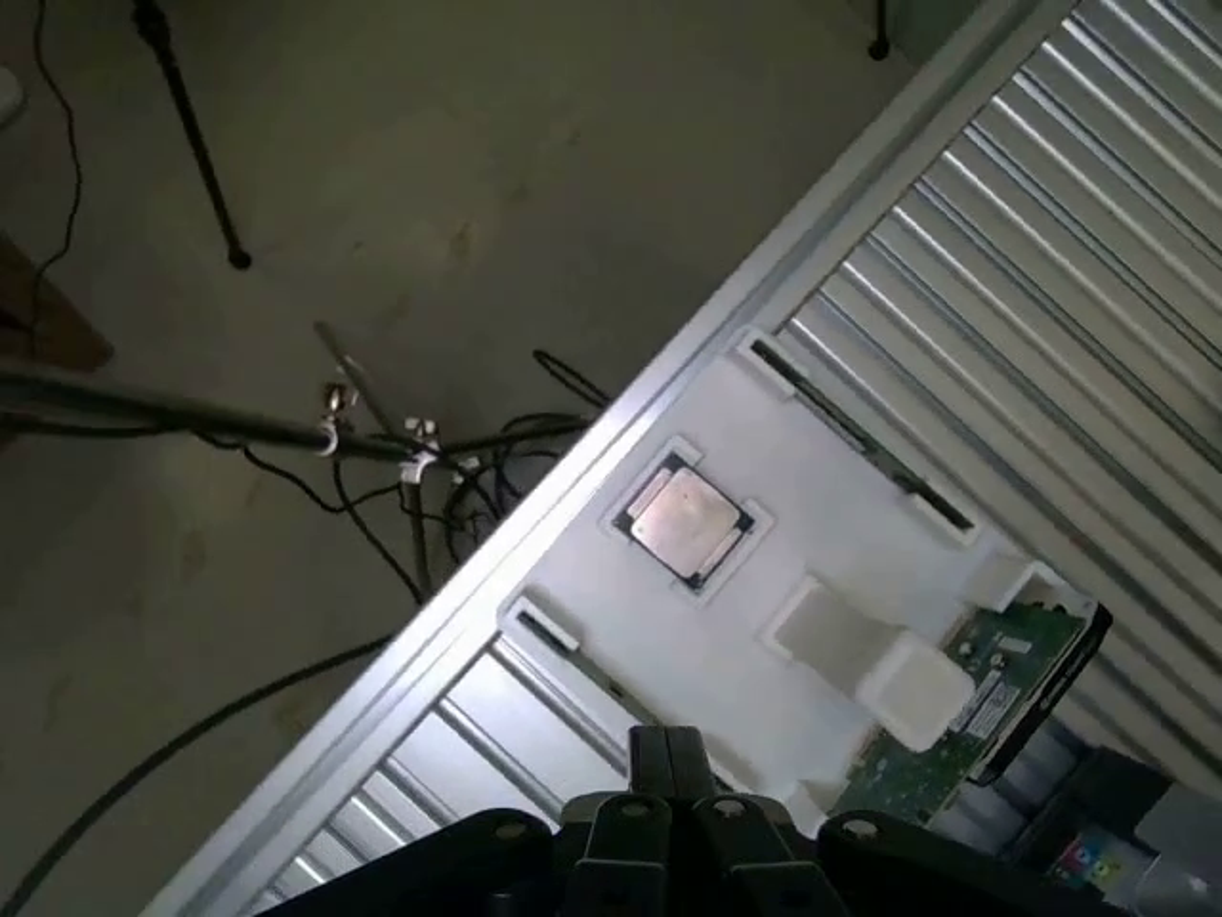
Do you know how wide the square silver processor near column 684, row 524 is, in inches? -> The square silver processor near column 684, row 524: about 1.9 inches.
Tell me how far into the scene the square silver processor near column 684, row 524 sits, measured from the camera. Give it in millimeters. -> Its depth is about 354 millimeters.
